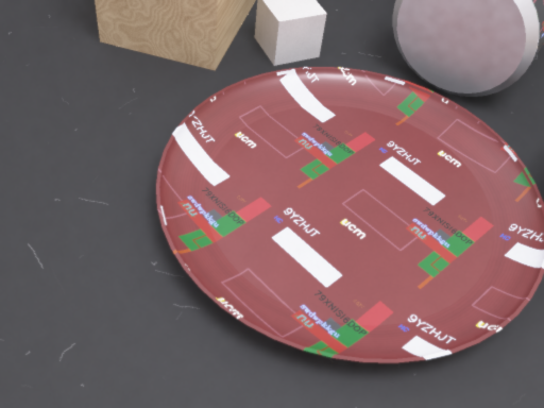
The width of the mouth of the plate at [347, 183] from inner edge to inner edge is 0.147 m.
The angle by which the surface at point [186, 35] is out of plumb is 0 deg.
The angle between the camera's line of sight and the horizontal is 48 deg.
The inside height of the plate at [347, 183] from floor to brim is 0.008 m.
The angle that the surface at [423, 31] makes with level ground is 90 deg.
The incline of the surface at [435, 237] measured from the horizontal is 0 deg.
